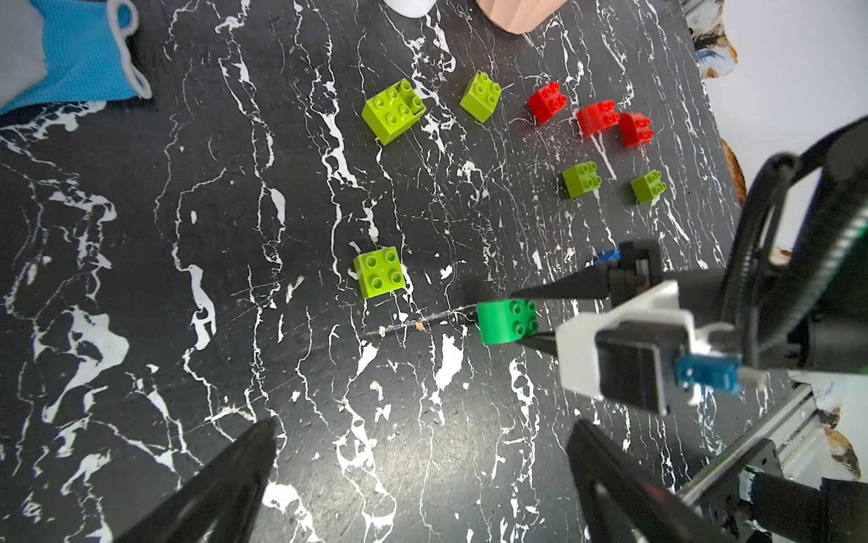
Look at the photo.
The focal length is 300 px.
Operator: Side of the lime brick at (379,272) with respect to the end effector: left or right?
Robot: It's left for the lime brick at (379,272).
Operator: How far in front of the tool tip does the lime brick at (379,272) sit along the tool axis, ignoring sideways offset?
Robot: The lime brick at (379,272) is 143mm ahead.
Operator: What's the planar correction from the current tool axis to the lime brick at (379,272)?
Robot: Move the gripper 34mm left and 21mm down.
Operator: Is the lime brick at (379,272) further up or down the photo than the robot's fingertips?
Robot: The lime brick at (379,272) is further up in the photo.
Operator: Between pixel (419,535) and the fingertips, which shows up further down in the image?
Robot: In the image, pixel (419,535) appears further down.
